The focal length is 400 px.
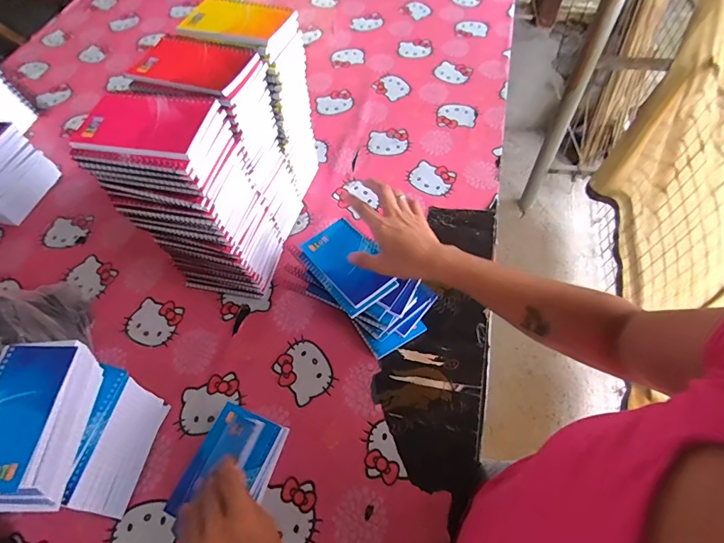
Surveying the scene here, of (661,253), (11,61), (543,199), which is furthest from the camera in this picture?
(543,199)

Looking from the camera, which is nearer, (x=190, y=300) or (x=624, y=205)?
(x=190, y=300)

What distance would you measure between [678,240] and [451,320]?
43.94 inches

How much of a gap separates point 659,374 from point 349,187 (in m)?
0.539

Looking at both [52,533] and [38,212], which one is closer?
[52,533]

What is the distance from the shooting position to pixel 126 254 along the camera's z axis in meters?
0.684

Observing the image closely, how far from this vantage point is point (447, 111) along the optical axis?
836mm

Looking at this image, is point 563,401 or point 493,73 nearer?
point 493,73

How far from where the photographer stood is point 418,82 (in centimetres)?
89.2

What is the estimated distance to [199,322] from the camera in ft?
2.009

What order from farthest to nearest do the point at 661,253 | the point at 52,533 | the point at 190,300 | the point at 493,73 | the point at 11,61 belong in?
1. the point at 661,253
2. the point at 11,61
3. the point at 493,73
4. the point at 190,300
5. the point at 52,533

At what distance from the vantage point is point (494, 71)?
0.906 meters

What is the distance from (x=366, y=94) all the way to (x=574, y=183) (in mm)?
1473

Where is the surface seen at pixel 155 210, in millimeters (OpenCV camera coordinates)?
(-236, -70, 463)

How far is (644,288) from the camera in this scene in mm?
1387

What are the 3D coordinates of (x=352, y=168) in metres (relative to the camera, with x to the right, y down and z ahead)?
(-0.017, -0.194, 0.765)

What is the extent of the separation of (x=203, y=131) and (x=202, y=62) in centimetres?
11.6

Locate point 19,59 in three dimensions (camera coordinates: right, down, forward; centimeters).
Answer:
(-91.6, -56.7, 108.1)

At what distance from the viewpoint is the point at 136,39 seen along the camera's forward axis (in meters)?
1.073

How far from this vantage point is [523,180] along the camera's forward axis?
2026 millimetres

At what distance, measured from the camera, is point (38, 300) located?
570 mm

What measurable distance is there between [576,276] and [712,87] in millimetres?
780

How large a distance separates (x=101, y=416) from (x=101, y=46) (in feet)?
3.450
